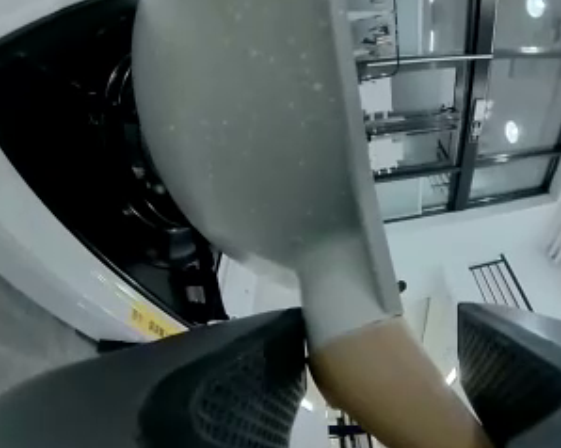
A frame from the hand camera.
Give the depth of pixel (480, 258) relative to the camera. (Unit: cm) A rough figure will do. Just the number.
428
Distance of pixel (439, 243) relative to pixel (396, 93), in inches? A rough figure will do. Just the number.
103
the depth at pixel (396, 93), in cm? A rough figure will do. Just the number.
271
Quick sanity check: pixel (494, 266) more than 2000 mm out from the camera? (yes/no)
yes
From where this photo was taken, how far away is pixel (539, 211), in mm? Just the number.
3317
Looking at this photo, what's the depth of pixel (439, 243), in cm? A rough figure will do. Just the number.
408
